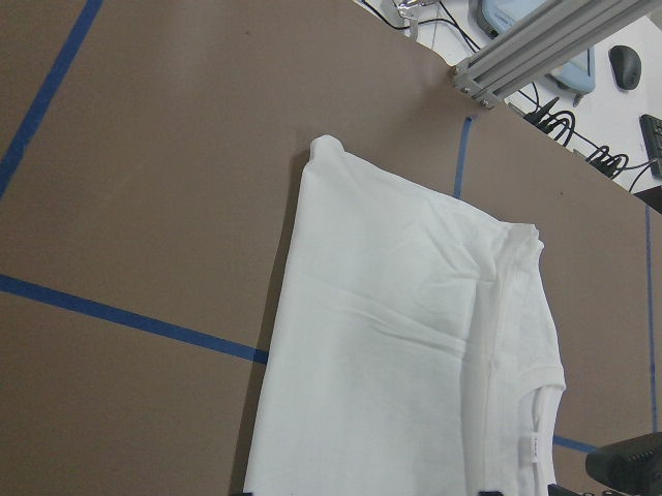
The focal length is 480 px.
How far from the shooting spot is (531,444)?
51.0cm

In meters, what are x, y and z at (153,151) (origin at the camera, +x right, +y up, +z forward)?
(-0.140, 0.078, 0.379)

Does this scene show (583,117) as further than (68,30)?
Yes

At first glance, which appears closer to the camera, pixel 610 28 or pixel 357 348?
pixel 357 348

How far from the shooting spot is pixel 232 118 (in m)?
0.422

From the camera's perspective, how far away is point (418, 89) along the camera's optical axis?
55.7 cm

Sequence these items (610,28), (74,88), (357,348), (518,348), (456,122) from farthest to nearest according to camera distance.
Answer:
(456,122) → (518,348) → (610,28) → (357,348) → (74,88)

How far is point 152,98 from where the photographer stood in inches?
15.28

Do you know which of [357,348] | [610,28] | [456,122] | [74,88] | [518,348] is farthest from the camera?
[456,122]

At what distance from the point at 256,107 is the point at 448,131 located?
24.4 cm

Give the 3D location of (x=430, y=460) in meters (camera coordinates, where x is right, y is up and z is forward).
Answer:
(0.092, -0.194, 0.445)

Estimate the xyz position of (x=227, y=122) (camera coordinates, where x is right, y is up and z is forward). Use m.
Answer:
(-0.091, 0.112, 0.418)

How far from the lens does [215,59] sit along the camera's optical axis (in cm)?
42.7

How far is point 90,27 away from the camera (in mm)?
375

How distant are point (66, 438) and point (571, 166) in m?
0.685

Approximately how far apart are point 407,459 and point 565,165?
1.564 feet

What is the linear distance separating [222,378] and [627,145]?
1.007 m

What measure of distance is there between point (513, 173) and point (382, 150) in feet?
0.689

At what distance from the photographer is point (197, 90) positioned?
16.15 inches

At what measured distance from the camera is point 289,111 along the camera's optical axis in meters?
0.455

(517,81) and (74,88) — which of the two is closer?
(74,88)

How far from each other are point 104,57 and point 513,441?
524 mm

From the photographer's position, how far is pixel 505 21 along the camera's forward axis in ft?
2.709
